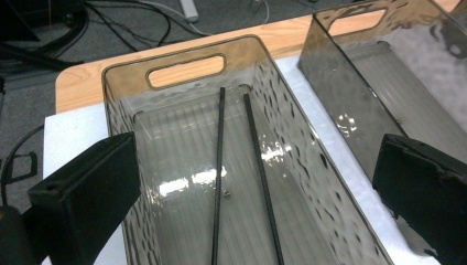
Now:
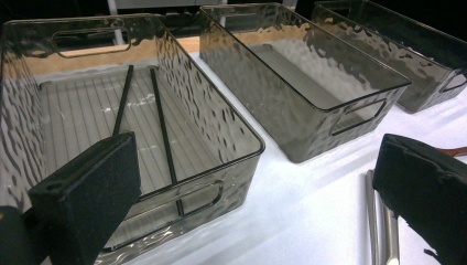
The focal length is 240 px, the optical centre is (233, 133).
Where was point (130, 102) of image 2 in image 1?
[226, 144]
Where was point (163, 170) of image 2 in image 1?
[269, 251]
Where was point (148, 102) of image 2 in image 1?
[245, 145]
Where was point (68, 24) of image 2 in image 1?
[163, 60]
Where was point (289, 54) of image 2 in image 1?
[414, 64]
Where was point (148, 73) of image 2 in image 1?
[240, 96]
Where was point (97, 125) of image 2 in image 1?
[196, 179]
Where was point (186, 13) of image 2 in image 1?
out of view
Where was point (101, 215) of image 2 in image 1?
on the gripper
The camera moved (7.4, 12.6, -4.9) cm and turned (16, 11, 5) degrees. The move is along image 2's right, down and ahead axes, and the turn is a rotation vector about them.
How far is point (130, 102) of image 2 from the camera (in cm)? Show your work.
In image 1: (226, 144)
Lens distortion: small
Corrected for the turn = (226, 144) rotated by (-16, -11, -5) degrees = (181, 218)
Shift in y = 218 - 102 = 116 px
Pixels from centre = 218 - 133 = 85 px
Depth = (focal length * move down - pixels from centre * move ahead) / shift = (240 * 12.6 - 85 * (-4.9)) / 116 = (3024 - (-416.5)) / 116 = 3440.5 / 116 = 29.7 cm
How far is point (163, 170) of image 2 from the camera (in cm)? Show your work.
In image 1: (269, 251)
Lens distortion: small
Corrected for the turn = (269, 251) rotated by (-16, -11, -5) degrees = (240, 345)
Shift in y = 345 - 170 = 175 px
Pixels from centre = 345 - 133 = 212 px
Depth = (focal length * move down - pixels from centre * move ahead) / shift = (240 * 12.6 - 212 * (-4.9)) / 175 = (3024 - (-1038.8)) / 175 = 4062.8 / 175 = 23.2 cm
